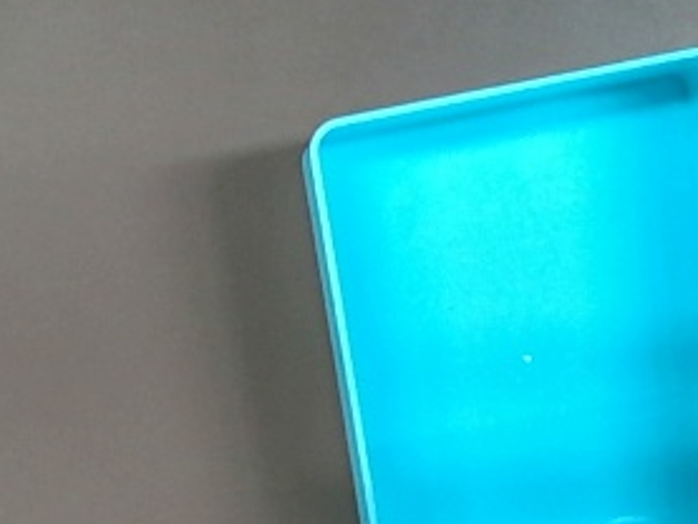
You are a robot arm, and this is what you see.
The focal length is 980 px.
**Question:** How far off is the bin at (578, 371) from whoever took this picture? Roughly is fine.
**Answer:** 61 cm

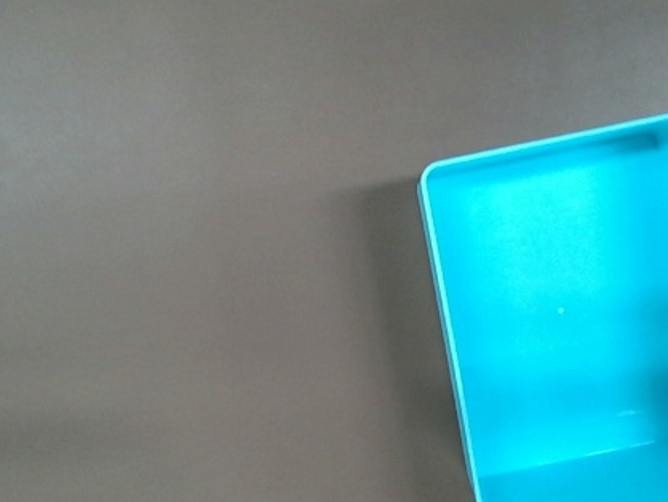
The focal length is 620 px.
**Question:** How far off is the teal bin at (448, 334) from whoever took this picture? Roughly is fine.
**Answer:** 50 cm

